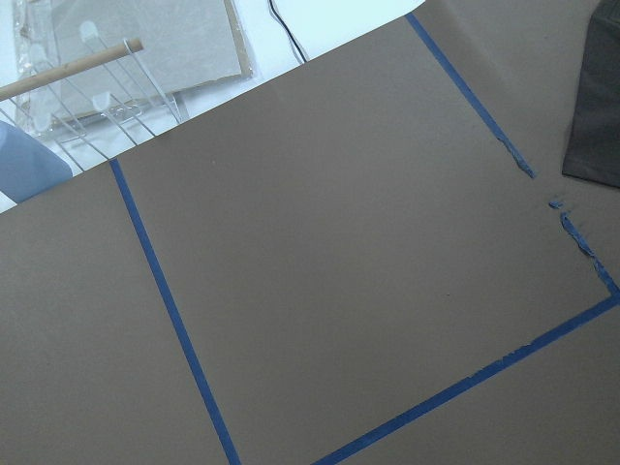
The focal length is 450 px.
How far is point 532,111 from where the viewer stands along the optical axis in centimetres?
50.6

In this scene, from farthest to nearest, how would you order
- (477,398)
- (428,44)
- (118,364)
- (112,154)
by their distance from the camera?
(112,154) → (428,44) → (118,364) → (477,398)

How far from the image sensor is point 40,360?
1.539 feet

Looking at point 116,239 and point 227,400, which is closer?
point 227,400

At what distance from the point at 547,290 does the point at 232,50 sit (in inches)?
20.94

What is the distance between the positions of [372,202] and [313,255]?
0.086 metres

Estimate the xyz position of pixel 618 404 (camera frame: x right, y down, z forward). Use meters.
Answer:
(0.283, 0.155, 0.410)

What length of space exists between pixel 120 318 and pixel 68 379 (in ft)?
0.257

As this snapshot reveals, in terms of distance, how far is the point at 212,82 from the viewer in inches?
25.85

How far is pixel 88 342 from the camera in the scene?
0.471m

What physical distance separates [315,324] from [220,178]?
0.197m

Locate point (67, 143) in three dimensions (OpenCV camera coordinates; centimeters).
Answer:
(-33.5, -12.6, 62.0)

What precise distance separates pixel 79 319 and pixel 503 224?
458 millimetres

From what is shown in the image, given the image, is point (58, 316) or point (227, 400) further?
point (58, 316)

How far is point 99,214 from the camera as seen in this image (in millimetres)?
513

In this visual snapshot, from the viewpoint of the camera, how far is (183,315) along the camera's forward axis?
471 mm

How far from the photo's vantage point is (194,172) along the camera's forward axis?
519 mm

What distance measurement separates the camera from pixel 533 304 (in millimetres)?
444

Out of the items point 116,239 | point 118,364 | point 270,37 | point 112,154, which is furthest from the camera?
point 270,37

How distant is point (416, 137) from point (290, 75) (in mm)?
171

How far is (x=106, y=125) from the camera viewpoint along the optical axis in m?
0.636

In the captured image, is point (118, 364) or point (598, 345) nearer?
point (598, 345)

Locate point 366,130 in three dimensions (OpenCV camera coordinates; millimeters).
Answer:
(64, -120, 516)
